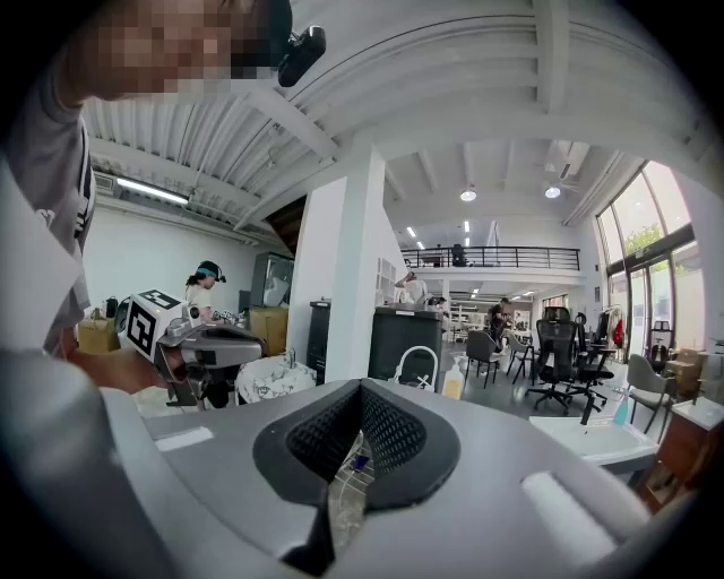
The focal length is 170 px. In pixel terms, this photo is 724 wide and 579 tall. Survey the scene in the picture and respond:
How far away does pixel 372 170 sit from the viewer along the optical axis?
117.4 cm

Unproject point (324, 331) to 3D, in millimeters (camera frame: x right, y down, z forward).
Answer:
(-365, 378, 1666)

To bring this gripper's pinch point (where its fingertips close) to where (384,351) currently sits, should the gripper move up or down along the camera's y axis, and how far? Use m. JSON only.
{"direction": "down", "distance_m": 0.389}

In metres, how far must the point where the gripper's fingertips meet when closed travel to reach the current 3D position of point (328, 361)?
1.164

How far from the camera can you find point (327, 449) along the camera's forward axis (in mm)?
72

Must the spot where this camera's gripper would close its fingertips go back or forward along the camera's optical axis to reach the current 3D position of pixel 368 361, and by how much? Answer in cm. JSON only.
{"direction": "forward", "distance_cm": 113.9}

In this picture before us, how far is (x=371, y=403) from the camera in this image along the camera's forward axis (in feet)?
0.309

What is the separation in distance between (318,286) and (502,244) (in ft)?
19.228

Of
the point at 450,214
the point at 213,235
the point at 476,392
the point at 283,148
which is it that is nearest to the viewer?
the point at 283,148

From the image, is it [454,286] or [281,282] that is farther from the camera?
[454,286]

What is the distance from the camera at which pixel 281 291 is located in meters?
2.569

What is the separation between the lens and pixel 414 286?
257.6 centimetres

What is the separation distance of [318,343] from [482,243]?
20.070 ft

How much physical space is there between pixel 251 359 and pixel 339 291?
0.970 m

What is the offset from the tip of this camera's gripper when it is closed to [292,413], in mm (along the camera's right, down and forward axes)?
(-24, 2, -40)

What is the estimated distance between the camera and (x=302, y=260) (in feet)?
6.139

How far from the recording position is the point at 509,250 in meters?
4.434

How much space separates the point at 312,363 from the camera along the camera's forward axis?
1.742 metres

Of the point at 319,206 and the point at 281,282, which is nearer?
the point at 319,206

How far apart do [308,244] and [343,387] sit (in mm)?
2012

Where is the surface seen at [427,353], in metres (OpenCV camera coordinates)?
(0.480, 0.429, 1.158)

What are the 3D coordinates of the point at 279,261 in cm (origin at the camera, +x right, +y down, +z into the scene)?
(-127.4, -51.2, 253.4)

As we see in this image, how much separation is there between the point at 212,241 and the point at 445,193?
6.702 metres

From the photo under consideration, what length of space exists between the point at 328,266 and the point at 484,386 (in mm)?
2823

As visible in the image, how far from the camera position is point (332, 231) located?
7.078ft

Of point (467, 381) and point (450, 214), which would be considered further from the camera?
point (450, 214)

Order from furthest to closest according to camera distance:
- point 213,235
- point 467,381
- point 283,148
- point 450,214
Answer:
point 450,214, point 213,235, point 467,381, point 283,148
